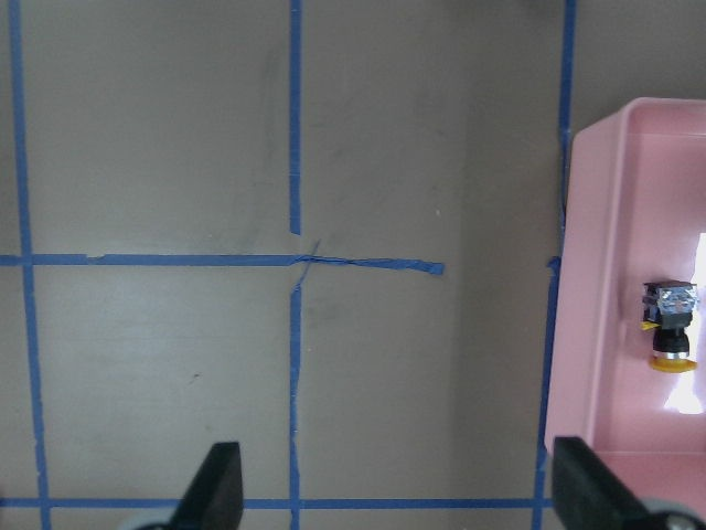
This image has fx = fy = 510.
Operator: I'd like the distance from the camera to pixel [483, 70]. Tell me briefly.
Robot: Pixel [483, 70] appears at a camera distance of 450 mm.
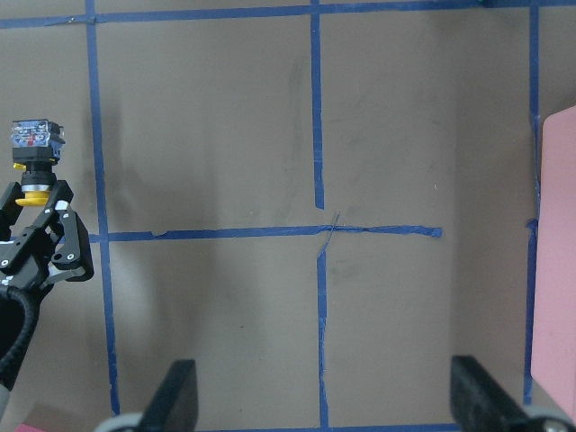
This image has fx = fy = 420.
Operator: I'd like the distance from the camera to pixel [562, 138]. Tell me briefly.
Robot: Pixel [562, 138] appears at a camera distance of 421 mm.
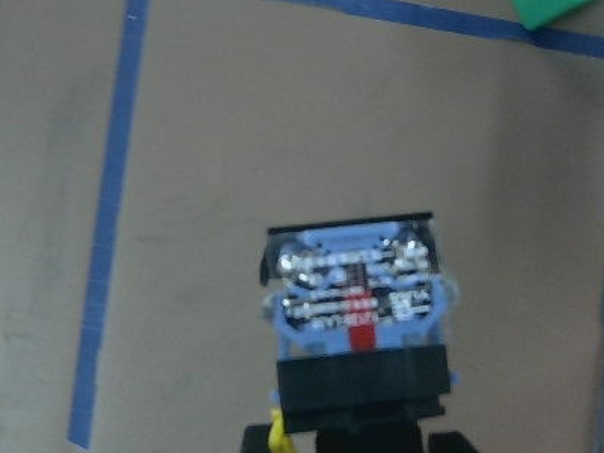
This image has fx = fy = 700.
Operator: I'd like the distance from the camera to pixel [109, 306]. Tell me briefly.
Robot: Pixel [109, 306] appears at a camera distance of 310 mm.
